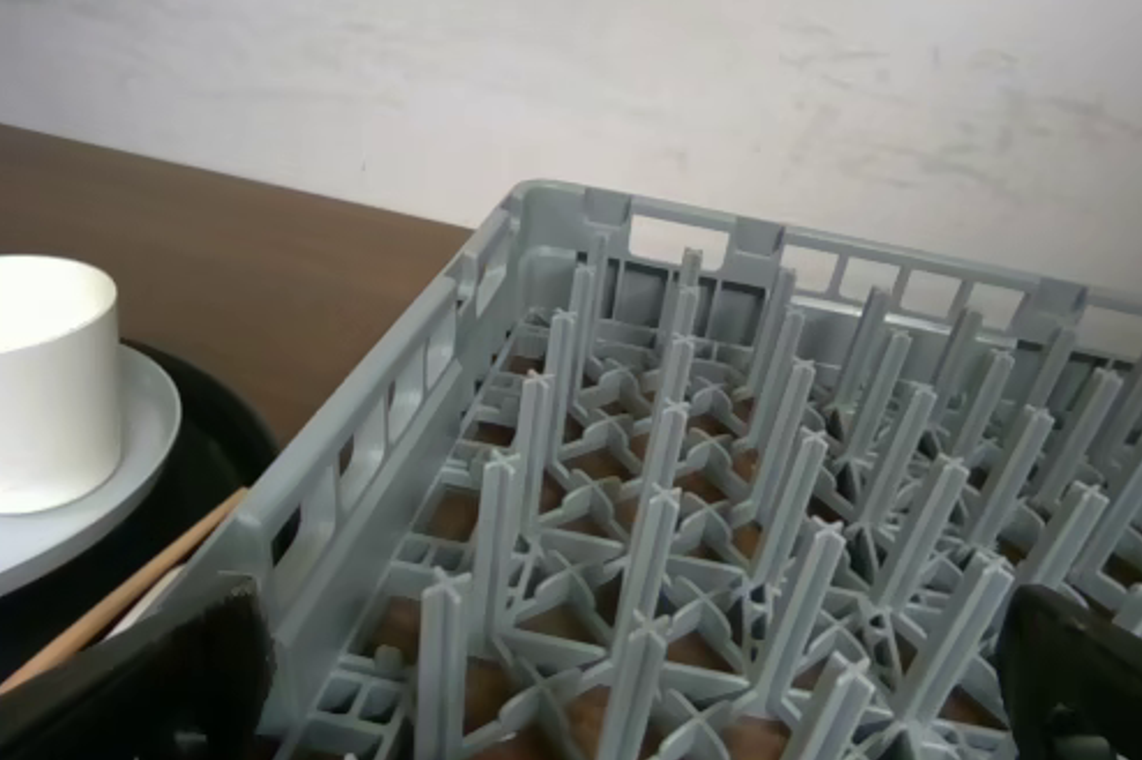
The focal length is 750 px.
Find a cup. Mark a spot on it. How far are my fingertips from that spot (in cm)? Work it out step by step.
Where the fingertips would meet: pixel (622, 620), depth ≈ 9.5 cm
Cup: pixel (8, 391), depth ≈ 25.5 cm
Forward = object depth - fingertip depth = 25.5 - 9.5 = 16.0 cm
Right of the fingertips ≈ -21.1 cm
Down from the fingertips ≈ -1.9 cm
Straight-line distance = √(forward² + right² + down²) = √(16.0² + (-21.1)² + (-1.9)²) = 26.5 cm
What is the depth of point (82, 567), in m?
0.284
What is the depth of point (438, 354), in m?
0.329
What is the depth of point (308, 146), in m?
0.642
